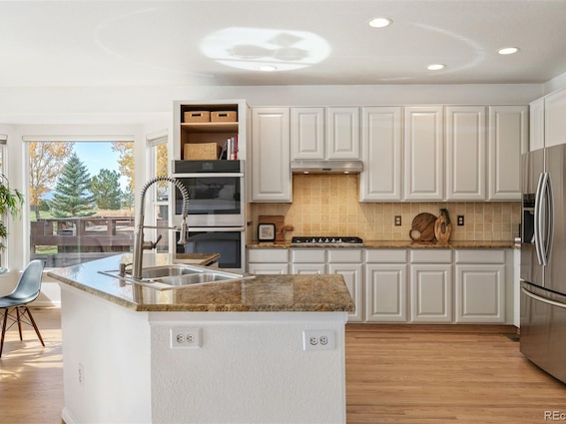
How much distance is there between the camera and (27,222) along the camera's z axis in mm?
5577

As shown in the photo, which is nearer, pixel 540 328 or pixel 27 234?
pixel 540 328

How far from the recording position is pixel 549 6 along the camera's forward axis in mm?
2887

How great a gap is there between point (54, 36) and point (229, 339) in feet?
9.73

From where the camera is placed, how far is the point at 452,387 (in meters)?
3.00

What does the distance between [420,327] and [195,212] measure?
8.37ft

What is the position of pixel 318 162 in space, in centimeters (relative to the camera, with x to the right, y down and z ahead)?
(37, -51, 444)

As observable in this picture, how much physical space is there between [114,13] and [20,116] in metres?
2.68

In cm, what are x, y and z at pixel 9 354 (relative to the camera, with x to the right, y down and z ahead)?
(-232, 121, 371)

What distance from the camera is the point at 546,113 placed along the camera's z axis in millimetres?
3979

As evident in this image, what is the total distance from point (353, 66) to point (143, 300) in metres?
3.16

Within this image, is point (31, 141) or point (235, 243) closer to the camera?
point (235, 243)

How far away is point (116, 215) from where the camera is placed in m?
5.57

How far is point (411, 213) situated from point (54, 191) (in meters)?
4.44

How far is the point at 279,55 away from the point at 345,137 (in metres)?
1.15

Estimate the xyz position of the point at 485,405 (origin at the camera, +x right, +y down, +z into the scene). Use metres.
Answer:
(1.29, 1.23, 2.73)

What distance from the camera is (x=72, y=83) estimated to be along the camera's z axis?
4.71 m

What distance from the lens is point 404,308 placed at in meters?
4.31

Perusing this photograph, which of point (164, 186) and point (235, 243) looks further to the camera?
point (164, 186)

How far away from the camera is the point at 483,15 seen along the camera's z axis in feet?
9.93

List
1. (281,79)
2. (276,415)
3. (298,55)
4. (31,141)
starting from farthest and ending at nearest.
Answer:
1. (31,141)
2. (281,79)
3. (298,55)
4. (276,415)

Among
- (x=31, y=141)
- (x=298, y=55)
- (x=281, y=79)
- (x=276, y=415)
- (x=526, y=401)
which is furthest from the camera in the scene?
(x=31, y=141)

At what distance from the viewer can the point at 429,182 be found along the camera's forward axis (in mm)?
4493
